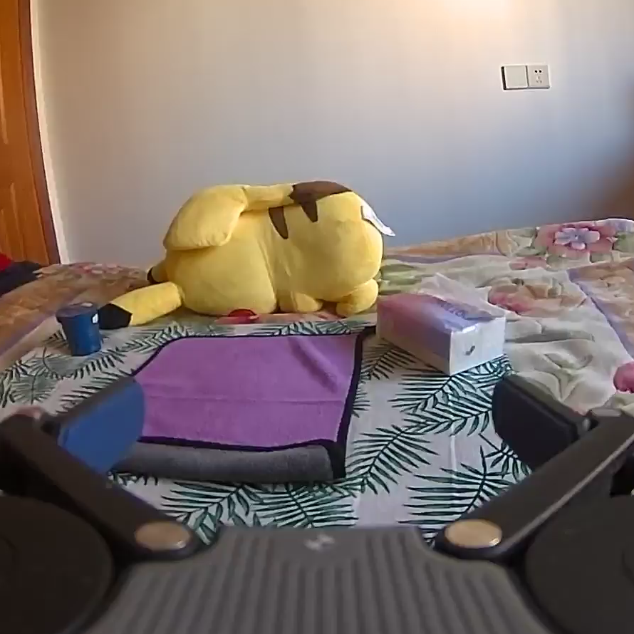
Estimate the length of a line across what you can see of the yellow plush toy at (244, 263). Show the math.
True span ≈ 21.0 cm
Endpoints: (241, 185), (247, 309)
Span in pixels = √((247 − 241)² + (309 − 185)²) = 124 px
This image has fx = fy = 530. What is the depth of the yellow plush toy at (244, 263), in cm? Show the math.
Depth = focal length × true span ÷ span in pixels = 530 × 21.0 ÷ 124 = 89.8 cm
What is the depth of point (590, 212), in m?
1.720
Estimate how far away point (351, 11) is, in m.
1.691
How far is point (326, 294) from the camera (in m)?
0.860
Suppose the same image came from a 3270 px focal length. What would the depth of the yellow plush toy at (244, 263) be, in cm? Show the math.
Depth = focal length × true span ÷ span in pixels = 3270 × 21.0 ÷ 124 = 553.8 cm
